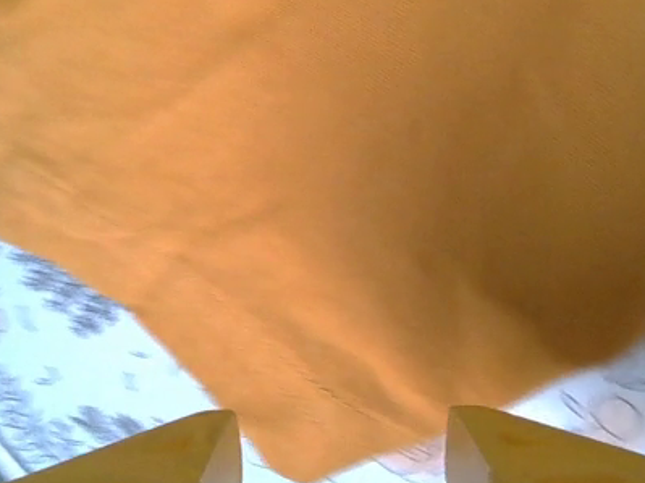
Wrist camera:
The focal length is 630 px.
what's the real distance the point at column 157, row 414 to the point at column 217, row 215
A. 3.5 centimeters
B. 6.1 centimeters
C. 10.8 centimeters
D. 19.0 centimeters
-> B. 6.1 centimeters
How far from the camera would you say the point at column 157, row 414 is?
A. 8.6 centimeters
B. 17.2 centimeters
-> B. 17.2 centimeters
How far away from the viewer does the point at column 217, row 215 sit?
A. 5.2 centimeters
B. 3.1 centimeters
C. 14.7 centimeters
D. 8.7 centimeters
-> C. 14.7 centimeters
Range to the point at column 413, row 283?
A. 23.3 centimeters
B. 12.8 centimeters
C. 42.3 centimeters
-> B. 12.8 centimeters
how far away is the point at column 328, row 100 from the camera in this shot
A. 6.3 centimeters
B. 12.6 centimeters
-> B. 12.6 centimeters
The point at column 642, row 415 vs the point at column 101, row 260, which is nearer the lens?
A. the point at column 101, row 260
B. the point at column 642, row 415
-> B. the point at column 642, row 415
